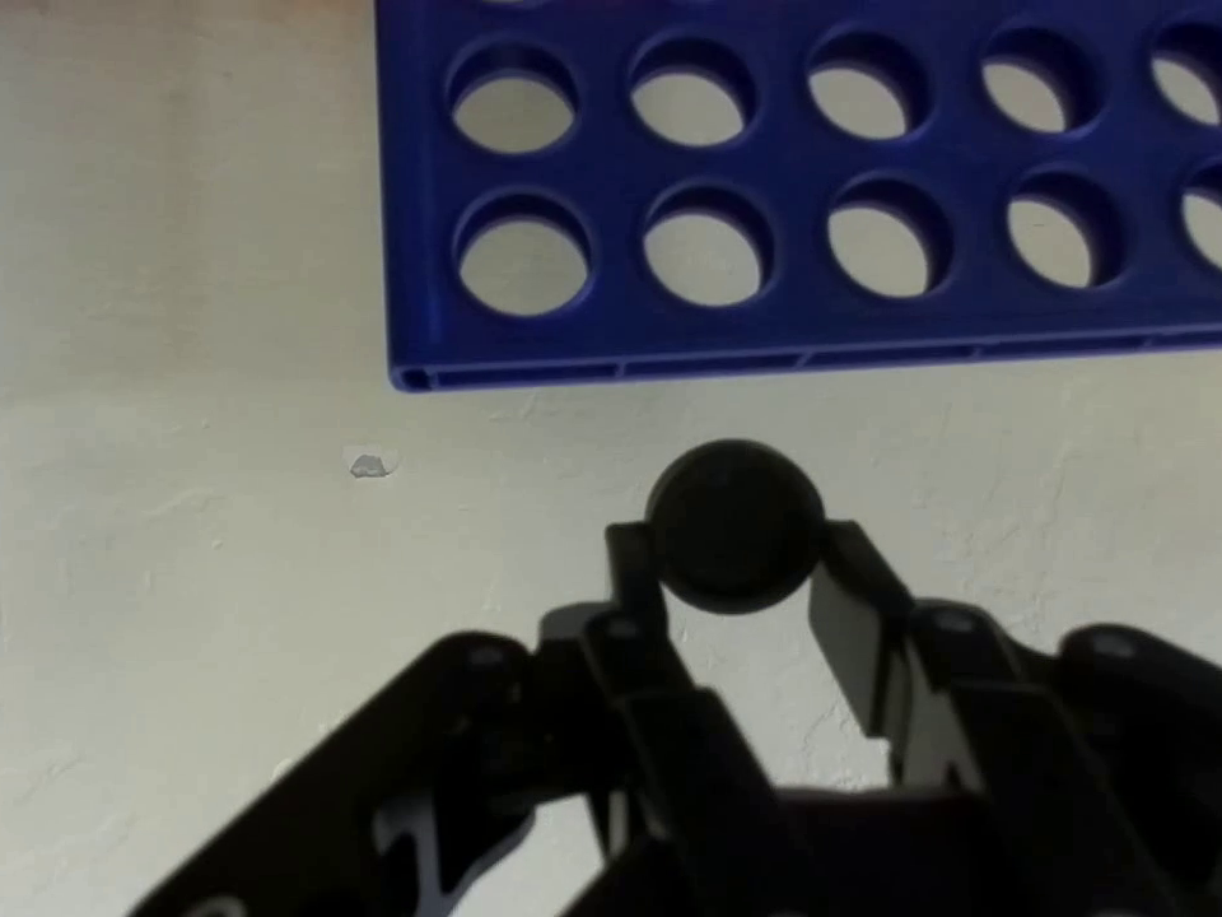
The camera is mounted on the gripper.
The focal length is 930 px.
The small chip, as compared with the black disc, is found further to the left in the image.
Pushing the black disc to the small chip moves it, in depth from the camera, farther
